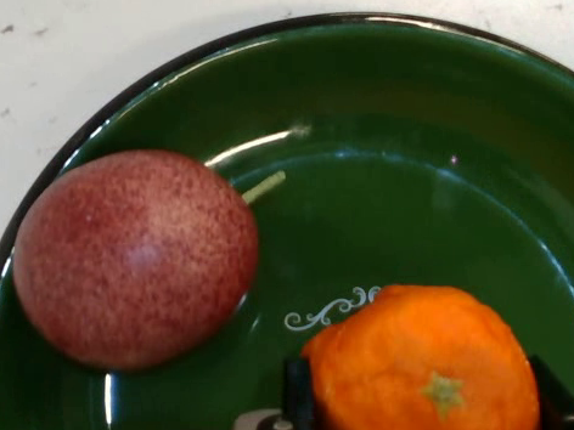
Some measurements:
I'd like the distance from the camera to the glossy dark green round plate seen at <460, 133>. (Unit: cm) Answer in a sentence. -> The glossy dark green round plate seen at <460, 133> has a depth from the camera of 25.0 cm.
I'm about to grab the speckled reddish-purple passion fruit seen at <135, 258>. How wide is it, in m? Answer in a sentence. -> The span of the speckled reddish-purple passion fruit seen at <135, 258> from edge to edge is 0.065 m.
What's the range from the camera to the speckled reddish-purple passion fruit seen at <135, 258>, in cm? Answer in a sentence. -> The camera is separated from the speckled reddish-purple passion fruit seen at <135, 258> by 18.6 cm.
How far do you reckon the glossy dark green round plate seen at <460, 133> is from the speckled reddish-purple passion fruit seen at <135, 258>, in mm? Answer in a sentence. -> The distance from the glossy dark green round plate seen at <460, 133> to the speckled reddish-purple passion fruit seen at <135, 258> is 125 mm.
